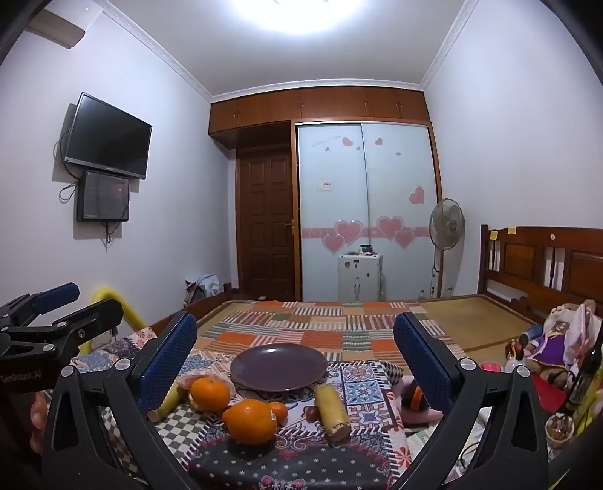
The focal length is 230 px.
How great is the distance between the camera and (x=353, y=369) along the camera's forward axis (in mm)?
431

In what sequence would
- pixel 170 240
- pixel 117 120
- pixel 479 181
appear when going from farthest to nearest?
pixel 170 240, pixel 479 181, pixel 117 120

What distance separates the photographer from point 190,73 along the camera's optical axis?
1.75 meters

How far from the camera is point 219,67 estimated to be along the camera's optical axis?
175.9cm

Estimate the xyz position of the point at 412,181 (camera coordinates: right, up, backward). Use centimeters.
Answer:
(121.0, 71.0, -211.1)

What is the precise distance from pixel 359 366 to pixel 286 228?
259.4 centimetres

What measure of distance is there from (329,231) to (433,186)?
4.033ft

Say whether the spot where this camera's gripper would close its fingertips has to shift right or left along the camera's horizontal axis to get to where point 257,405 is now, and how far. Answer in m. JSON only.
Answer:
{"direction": "left", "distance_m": 0.050}

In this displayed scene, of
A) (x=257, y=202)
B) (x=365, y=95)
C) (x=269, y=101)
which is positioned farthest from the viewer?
(x=257, y=202)

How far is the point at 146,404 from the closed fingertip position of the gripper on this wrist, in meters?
0.09

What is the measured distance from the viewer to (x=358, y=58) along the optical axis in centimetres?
166.9

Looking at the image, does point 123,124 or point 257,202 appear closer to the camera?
point 123,124

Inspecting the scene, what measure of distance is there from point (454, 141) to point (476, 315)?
5.107 ft

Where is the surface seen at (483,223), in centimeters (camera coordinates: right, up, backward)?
(143.1, 20.0, -132.7)

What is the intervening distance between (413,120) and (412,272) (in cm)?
165.5

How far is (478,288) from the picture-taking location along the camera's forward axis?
4.441 ft

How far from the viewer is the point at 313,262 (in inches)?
93.07

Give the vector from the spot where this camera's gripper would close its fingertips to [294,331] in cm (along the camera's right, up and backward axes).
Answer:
(-0.3, -35.9, -95.5)

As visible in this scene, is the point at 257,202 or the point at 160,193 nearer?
the point at 160,193

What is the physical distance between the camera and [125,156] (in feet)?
3.80

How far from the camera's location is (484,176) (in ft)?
4.09

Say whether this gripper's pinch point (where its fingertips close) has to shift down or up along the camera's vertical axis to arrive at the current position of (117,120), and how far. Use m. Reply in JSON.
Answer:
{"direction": "up", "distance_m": 0.885}

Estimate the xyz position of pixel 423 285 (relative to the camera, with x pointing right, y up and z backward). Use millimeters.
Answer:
(1328, -365, -2135)

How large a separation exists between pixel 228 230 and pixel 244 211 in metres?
0.33

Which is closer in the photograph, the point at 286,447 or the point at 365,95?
the point at 286,447

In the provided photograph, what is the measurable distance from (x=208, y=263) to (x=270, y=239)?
86.9 cm

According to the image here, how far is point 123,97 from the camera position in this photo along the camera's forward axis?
1.07 m
